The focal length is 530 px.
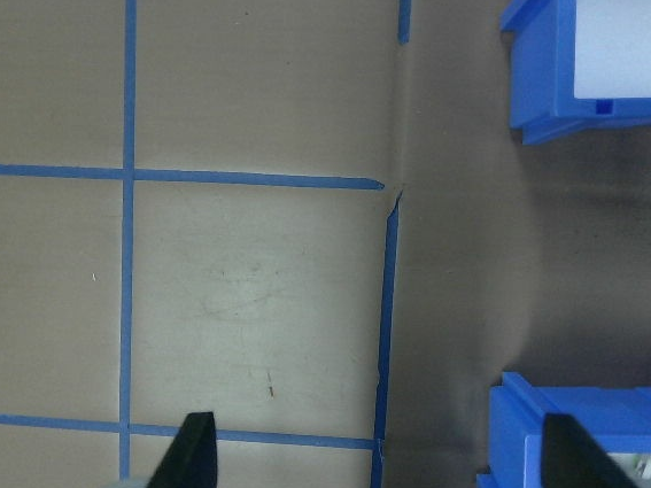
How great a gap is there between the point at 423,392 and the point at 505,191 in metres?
0.191

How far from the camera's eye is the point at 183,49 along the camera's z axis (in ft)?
1.529

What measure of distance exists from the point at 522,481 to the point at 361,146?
0.948ft

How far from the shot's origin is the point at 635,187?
45.1 cm

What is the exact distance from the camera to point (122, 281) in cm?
48.4

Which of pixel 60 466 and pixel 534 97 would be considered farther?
pixel 60 466

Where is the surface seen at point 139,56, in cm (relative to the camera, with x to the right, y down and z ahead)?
(-16.3, -16.4, 46.8)

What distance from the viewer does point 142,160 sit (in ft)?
1.558

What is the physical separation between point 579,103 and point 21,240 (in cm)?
47.4

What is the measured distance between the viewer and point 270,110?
0.465 meters

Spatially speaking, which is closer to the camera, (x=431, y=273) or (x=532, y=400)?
(x=532, y=400)

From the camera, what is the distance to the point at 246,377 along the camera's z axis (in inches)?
19.03

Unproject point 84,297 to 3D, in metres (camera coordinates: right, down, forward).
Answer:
(-0.221, 0.050, 0.487)

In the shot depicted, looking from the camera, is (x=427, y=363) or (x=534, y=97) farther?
(x=427, y=363)

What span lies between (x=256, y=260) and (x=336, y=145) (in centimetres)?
12.4

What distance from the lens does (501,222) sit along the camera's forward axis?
460 millimetres

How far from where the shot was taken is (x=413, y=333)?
47.1 cm

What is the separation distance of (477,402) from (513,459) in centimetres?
7.3

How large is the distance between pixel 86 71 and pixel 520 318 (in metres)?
0.440

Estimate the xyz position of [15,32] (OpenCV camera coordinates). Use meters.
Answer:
(-0.275, -0.188, 0.473)

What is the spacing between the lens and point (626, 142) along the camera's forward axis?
0.449 m
